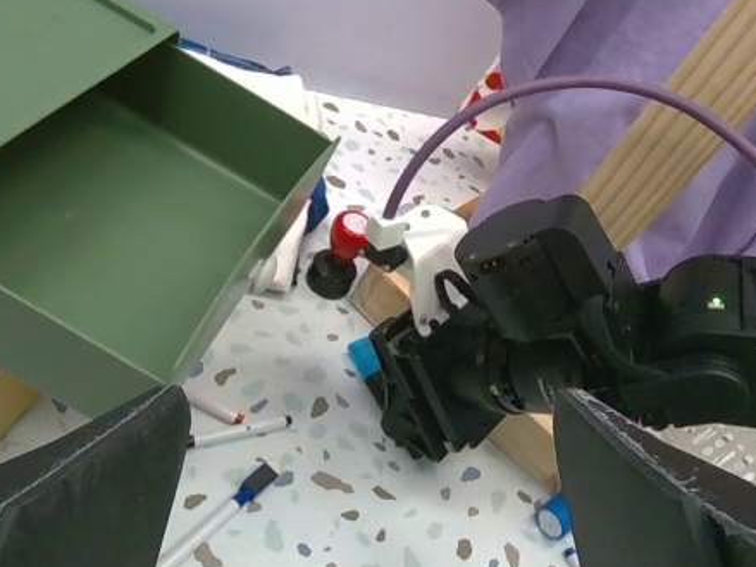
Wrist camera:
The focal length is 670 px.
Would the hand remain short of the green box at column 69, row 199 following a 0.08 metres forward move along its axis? Yes
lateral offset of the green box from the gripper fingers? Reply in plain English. Looks like 0.163 metres left.
